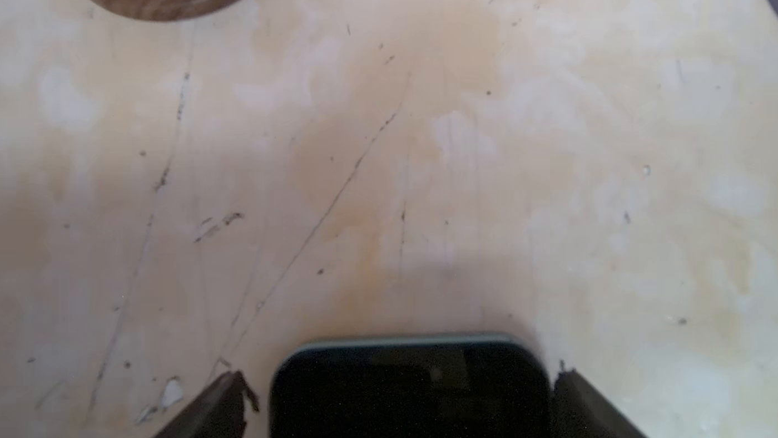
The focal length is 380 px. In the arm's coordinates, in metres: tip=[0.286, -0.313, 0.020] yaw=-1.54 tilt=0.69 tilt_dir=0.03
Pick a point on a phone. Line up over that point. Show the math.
Phone: pixel (411, 429)
Where the gripper would land: (395, 387)
Error right in the picture ≈ 0.004 m
Error up in the picture ≈ -0.010 m
Picture right, in the arm's axes = (cos(yaw), sin(yaw)) = (cos(-1.54), sin(-1.54)) = (0.031, -1.000)
Picture up, in the arm's axes = (-sin(yaw), cos(yaw)) = (1.000, 0.031)
Move = error right * picture right + error up * picture up = 0.004 * (0.031, -1.000) + (-0.010) * (1.000, 0.031) = (-0.010, -0.004) m
Target = tip + move = (0.286, -0.313) + (-0.010, -0.004) = (0.276, -0.317) m
Length of the move = sqrt((-0.010)^2 + (-0.004)^2) = 0.011 m
Lined up already (within 0.02 m)? 0.011 < 0.02, so yes
